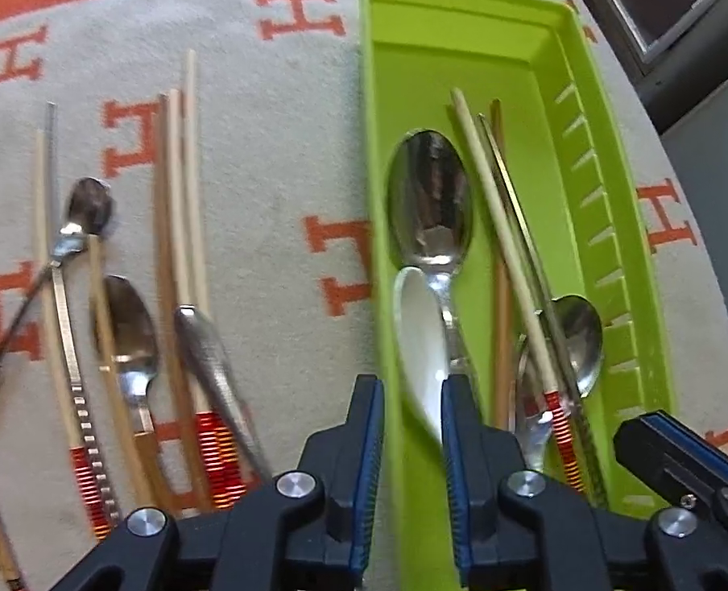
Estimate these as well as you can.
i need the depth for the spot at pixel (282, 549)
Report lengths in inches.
Approx. 2.6 inches.
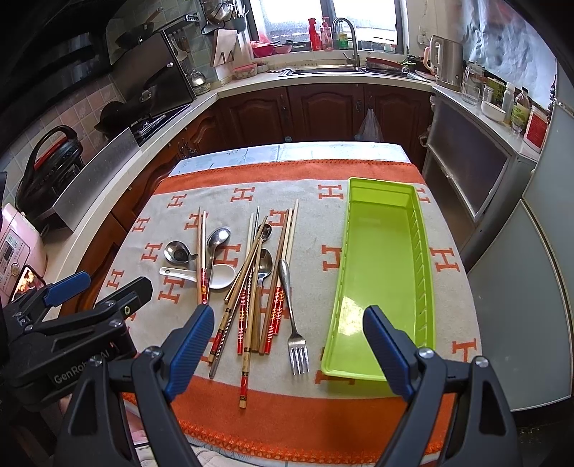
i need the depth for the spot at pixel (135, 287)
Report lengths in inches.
Approx. 4.8 inches.
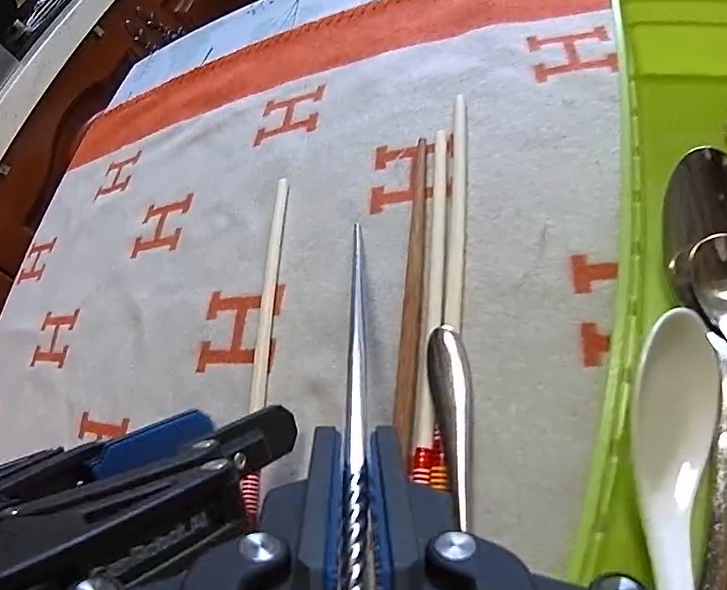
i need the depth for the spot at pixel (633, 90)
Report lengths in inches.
Approx. 6.7 inches.
